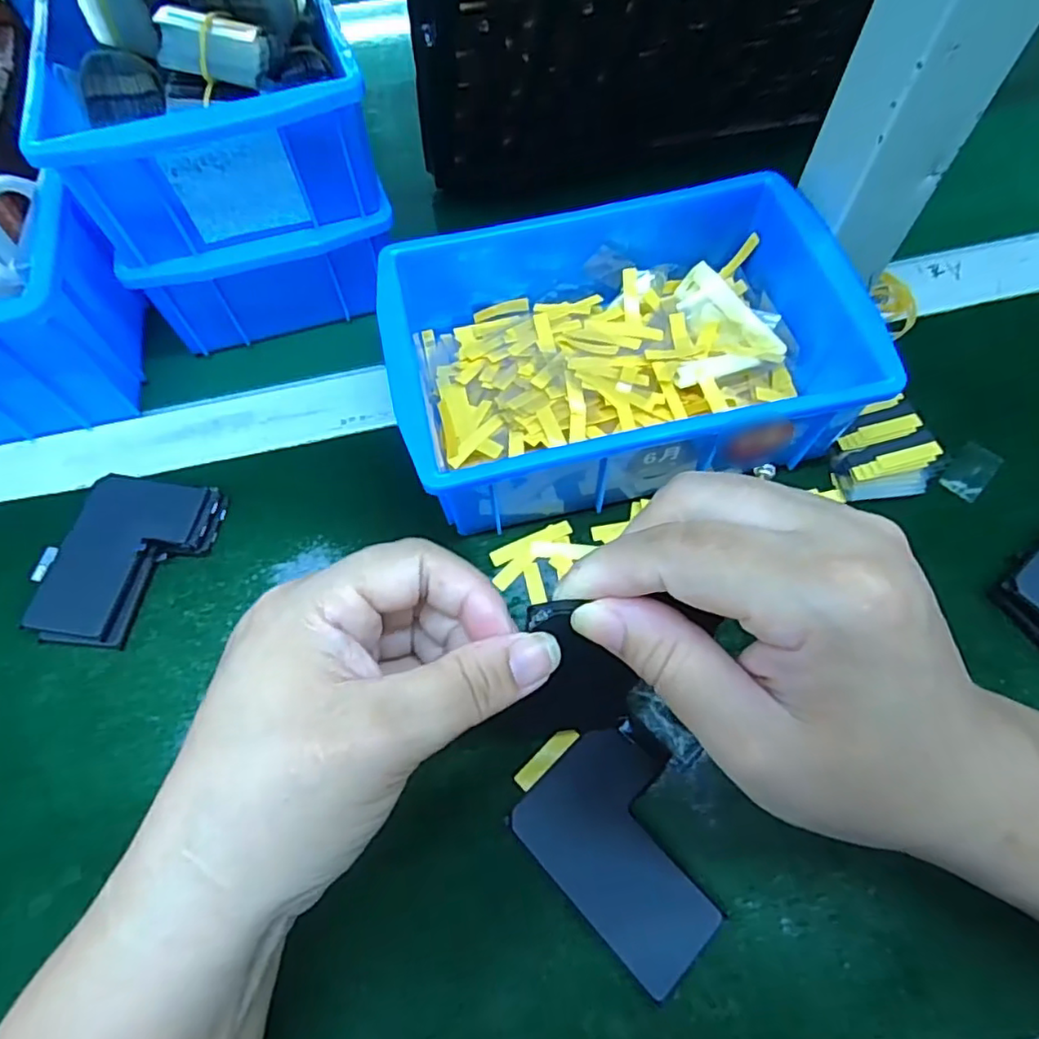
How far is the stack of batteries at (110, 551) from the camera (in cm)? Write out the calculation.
Opposite edges: (171, 482), (79, 645)
Real size ≈ 8.5 cm
Size in the image = √((171 - 79)² + (645 - 482)²) = 187 px
Focal length ≈ 610 px
Depth = focal length · real size / size in the image = 610 · 8.5 / 187 = 27.7 cm
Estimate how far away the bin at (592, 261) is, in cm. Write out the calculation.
Opposite edges: (390, 398), (869, 294)
Real size ≈ 23.2 cm
Size in the image = √((869 - 390)² + (398 - 294)²) = 490 px
Depth = focal length · real size / size in the image = 610 · 23.2 / 490 = 28.9 cm
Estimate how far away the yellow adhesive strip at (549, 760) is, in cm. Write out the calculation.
Opposite edges: (572, 730), (518, 787)
Real size ≈ 3.0 cm
Size in the image = √((572 - 518)² + (787 - 730)²) = 79 px
Depth = focal length · real size / size in the image = 610 · 3.0 / 79 = 23.2 cm
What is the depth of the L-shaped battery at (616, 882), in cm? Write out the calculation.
Opposite edges: (555, 762), (706, 944)
Real size ≈ 8.7 cm
Size in the image = √((706 - 555)² + (944 - 762)²) = 236 px
Depth = focal length · real size / size in the image = 610 · 8.7 / 236 = 22.5 cm
